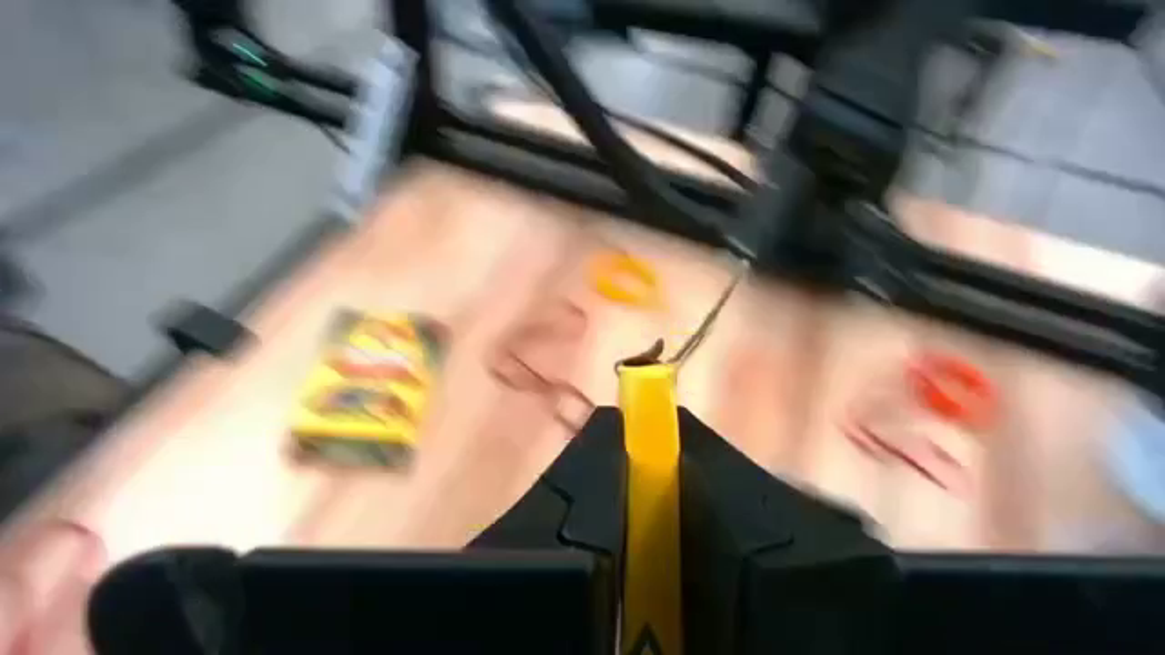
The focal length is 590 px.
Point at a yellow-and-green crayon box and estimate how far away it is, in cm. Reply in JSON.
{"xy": [370, 384], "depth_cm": 37.2}
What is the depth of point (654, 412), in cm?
9.0
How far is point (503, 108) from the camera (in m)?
0.605
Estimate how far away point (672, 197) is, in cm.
50.6
